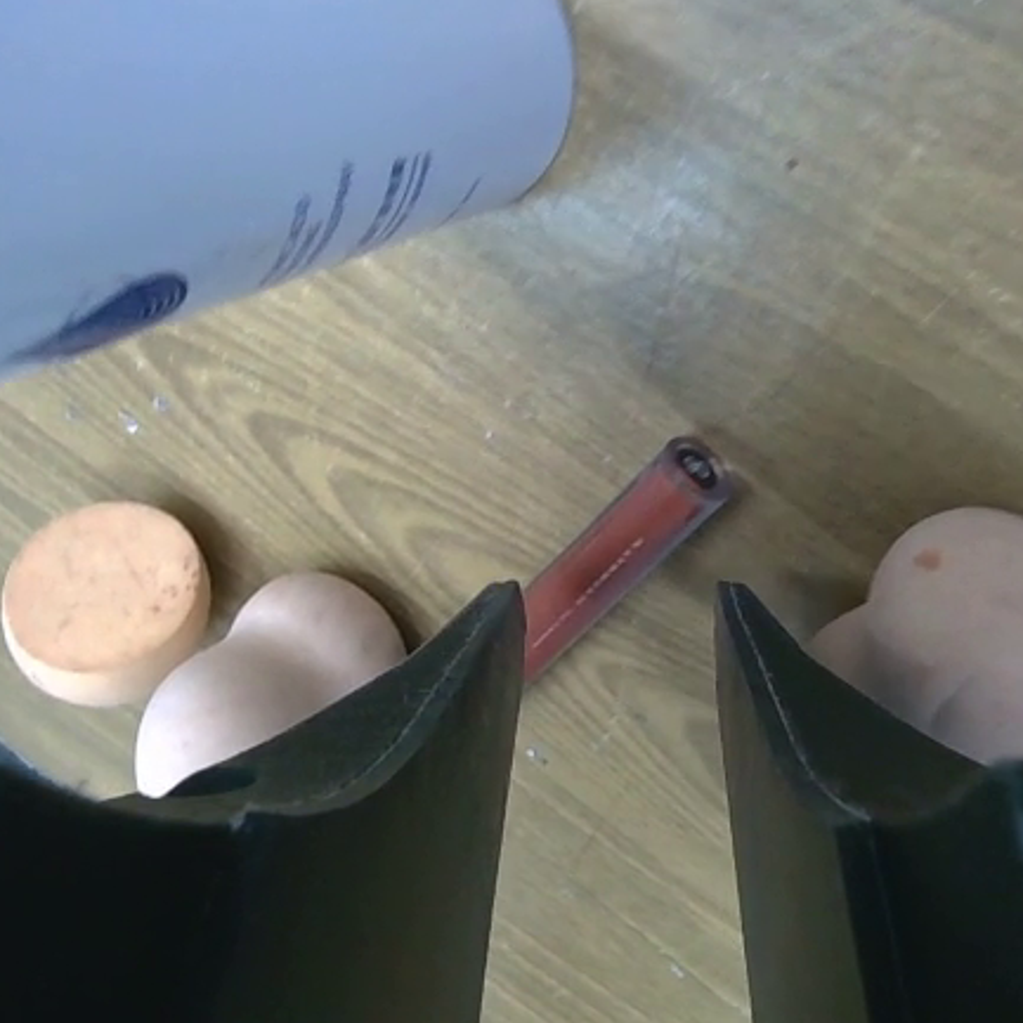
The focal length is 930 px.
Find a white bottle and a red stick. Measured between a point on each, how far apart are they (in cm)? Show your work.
White bottle: pixel (197, 124), depth ≈ 7.7 cm
Red stick: pixel (624, 535), depth ≈ 15.7 cm
Offset in the image plane ≈ 5.1 cm
Depth offset = 15.7 − 7.7 = 8.0 cm
Straight-line distance = √(offset in the image plane² + depth offset²) = √(5.1² + 8.0²) = 9.5 cm
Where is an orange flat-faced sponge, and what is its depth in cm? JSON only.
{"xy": [105, 594], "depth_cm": 19.1}
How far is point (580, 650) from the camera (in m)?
0.183
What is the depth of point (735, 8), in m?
0.122
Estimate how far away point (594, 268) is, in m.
0.146
